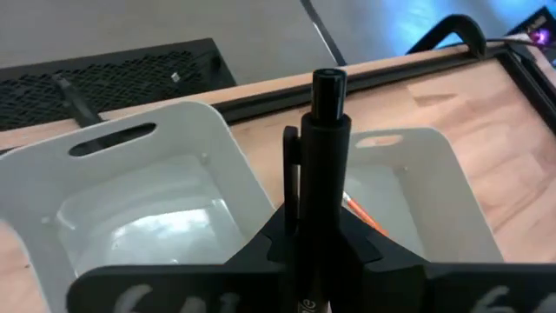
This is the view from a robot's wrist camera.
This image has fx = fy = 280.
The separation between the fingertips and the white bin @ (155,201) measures 18 centimetres.
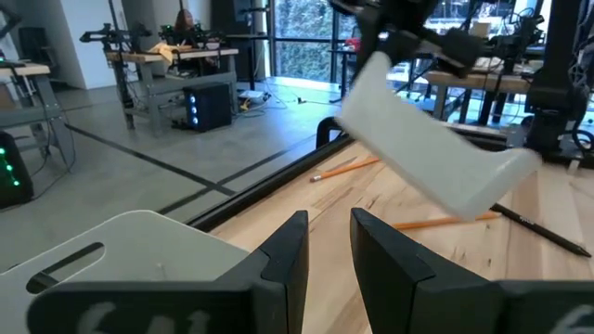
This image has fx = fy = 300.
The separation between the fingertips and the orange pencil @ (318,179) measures 42 centimetres.
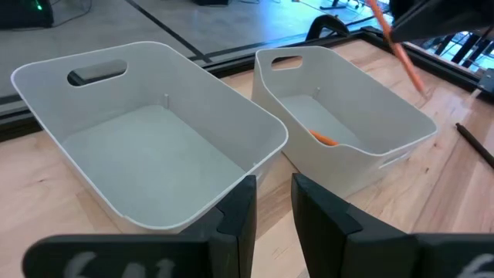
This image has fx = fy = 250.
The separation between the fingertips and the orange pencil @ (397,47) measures 22 centimetres.
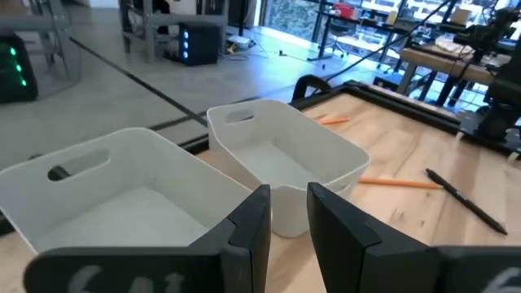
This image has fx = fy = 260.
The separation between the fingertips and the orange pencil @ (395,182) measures 37 centimetres.
